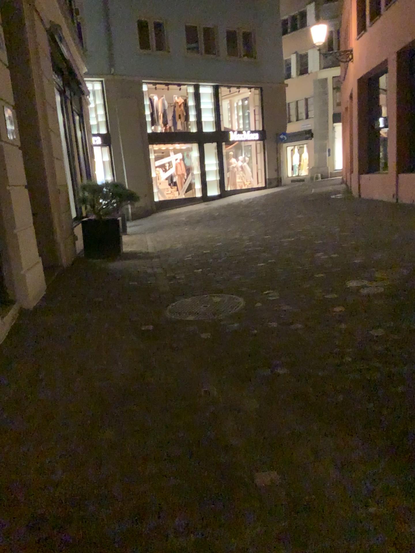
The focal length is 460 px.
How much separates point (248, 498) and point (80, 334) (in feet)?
6.73

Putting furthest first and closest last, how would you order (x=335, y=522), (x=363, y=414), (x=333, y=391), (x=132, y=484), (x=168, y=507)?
(x=333, y=391) → (x=363, y=414) → (x=132, y=484) → (x=168, y=507) → (x=335, y=522)

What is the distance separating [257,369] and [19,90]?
11.1 feet

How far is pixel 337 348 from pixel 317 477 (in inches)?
45.3

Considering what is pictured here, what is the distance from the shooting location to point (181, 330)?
342 centimetres

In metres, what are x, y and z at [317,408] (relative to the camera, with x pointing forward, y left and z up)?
(2.18, -0.53, -0.66)

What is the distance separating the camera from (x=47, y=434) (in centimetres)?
215

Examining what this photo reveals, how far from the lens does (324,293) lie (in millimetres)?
3787

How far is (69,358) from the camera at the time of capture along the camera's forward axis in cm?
298

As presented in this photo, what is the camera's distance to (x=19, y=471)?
189 centimetres

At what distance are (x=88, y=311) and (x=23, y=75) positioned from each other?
2.33 meters

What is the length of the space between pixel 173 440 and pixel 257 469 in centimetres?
42

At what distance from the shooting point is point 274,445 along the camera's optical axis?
6.48ft

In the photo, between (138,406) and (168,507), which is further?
(138,406)

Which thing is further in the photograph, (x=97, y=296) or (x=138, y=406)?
(x=97, y=296)

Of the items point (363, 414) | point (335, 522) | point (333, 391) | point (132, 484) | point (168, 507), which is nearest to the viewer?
point (335, 522)

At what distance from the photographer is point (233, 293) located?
4176 mm

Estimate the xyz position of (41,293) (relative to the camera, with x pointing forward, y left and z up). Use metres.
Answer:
(4.37, 1.58, -0.22)

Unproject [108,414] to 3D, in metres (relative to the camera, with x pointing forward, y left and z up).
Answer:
(2.31, 0.49, -0.73)

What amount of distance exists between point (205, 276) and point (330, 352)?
7.52ft

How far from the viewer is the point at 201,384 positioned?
257cm

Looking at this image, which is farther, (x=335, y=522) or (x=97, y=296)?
(x=97, y=296)

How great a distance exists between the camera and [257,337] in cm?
314
